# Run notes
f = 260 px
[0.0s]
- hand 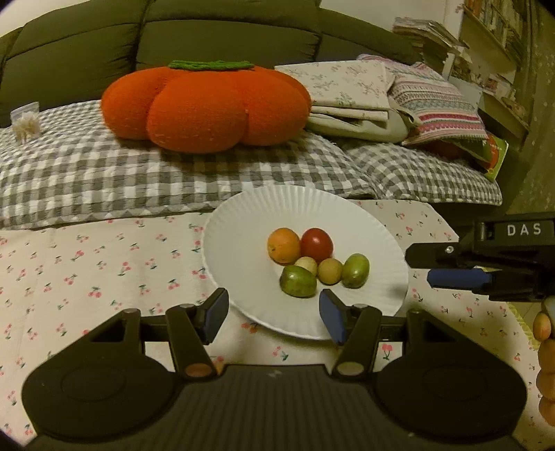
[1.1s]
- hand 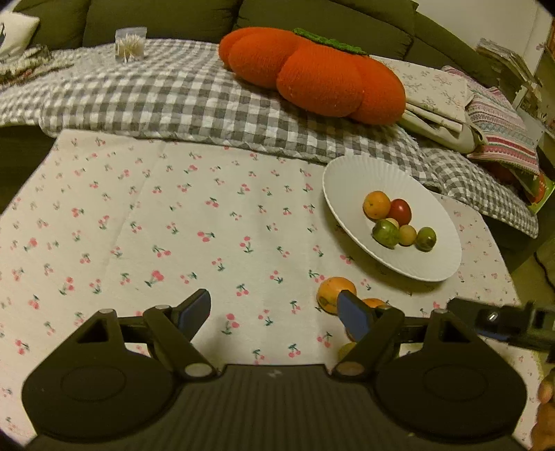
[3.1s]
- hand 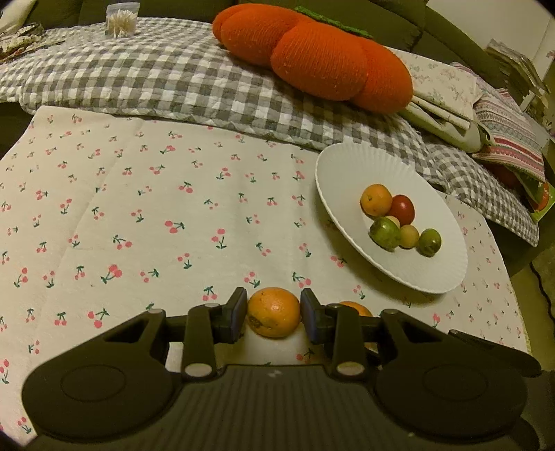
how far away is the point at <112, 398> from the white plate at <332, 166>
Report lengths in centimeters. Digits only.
27.7
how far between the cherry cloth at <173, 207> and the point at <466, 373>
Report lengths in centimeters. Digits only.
22.8
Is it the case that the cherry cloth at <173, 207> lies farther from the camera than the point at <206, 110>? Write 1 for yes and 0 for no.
0
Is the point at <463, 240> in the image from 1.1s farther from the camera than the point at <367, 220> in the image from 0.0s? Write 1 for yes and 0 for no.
1
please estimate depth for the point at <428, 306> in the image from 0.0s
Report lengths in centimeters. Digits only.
25.7
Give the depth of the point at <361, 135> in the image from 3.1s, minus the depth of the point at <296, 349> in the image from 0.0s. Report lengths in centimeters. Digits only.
13.8
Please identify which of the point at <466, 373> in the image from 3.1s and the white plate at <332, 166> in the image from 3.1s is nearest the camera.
point at <466, 373> in the image from 3.1s
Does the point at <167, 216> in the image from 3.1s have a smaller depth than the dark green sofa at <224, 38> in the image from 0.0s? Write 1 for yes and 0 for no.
1
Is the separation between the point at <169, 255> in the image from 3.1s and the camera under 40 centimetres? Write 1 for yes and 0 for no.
1
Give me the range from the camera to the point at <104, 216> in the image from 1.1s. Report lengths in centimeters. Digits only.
23.0
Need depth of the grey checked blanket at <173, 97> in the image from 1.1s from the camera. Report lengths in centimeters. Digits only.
31.9
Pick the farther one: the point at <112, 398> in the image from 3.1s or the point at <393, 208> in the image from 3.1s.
point at <393, 208> in the image from 3.1s
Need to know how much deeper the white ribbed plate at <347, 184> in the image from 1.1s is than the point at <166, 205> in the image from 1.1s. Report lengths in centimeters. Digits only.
6.5
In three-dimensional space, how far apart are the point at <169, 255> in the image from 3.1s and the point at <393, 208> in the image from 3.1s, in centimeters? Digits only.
23.7
